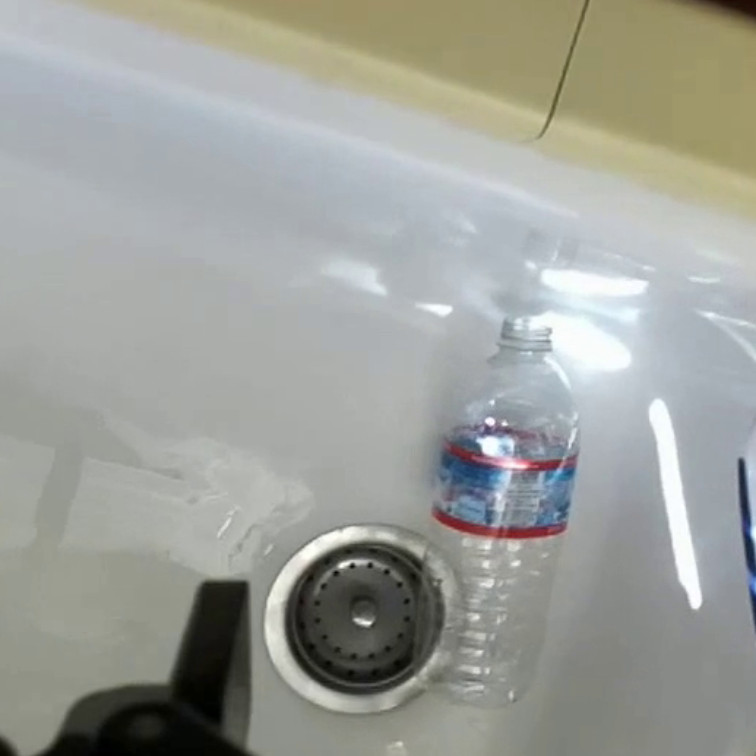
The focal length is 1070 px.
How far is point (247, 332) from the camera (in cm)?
54.1
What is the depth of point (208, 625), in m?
0.141
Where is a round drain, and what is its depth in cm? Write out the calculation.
Location: (357, 592)
Endpoints: (351, 711), (362, 525)
Size in pixels = sqrt((362 - 351)^2 + (711 - 525)^2) = 186 px
Physical size ≈ 10.9 cm
Distance = focal length * physical size / size in pixels = 1070 * 10.9 / 186 = 62.7 cm
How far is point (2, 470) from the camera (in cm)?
55.4
